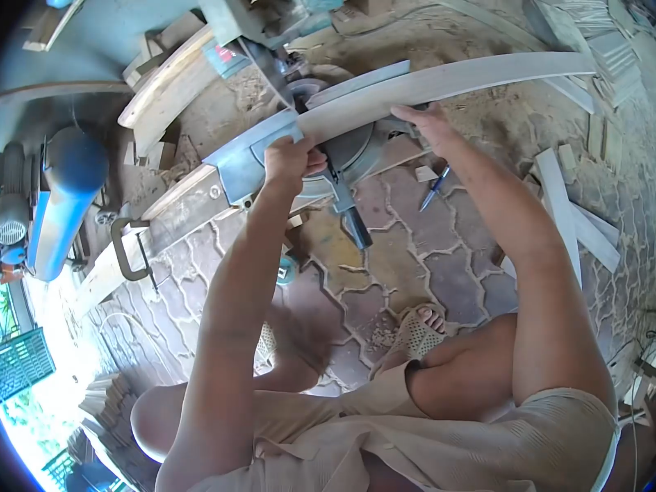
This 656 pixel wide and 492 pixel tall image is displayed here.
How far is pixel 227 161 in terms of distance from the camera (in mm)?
499

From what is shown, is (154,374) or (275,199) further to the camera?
(154,374)

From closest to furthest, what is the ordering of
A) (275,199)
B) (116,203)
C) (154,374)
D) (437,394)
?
(437,394), (275,199), (116,203), (154,374)

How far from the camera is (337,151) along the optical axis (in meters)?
0.46

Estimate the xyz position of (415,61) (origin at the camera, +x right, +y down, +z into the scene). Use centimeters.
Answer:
(21.6, -47.7, 49.5)

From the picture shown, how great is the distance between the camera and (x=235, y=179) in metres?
0.50

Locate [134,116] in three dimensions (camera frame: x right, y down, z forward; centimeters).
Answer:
(-60.9, -39.1, 53.2)

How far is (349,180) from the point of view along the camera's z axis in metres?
0.49

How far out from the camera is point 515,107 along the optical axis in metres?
0.45

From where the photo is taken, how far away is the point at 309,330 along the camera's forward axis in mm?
636

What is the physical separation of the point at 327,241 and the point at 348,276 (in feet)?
0.31

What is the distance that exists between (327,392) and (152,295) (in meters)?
0.68

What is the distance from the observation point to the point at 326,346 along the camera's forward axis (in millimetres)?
634

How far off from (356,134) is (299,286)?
378 mm

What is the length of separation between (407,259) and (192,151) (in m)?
0.67

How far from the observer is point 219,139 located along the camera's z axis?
62.6 cm

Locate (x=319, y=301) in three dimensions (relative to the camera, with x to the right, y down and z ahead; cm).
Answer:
(-2.3, 13.8, 62.2)

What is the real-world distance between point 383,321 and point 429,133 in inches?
17.52

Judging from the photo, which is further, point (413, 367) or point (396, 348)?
point (396, 348)

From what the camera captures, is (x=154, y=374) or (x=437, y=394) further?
(x=154, y=374)

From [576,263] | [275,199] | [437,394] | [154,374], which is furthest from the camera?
[154,374]

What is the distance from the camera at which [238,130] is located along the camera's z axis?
617 mm

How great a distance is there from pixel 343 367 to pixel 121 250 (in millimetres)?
682
